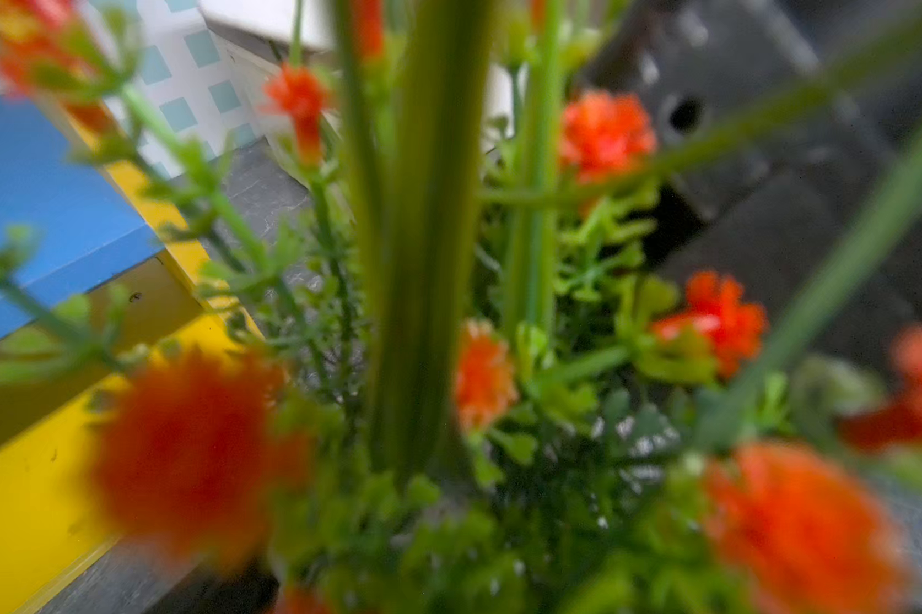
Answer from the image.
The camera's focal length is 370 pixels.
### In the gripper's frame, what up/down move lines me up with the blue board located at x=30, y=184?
Up by 6.4 cm.

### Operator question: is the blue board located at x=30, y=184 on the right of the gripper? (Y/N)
N.

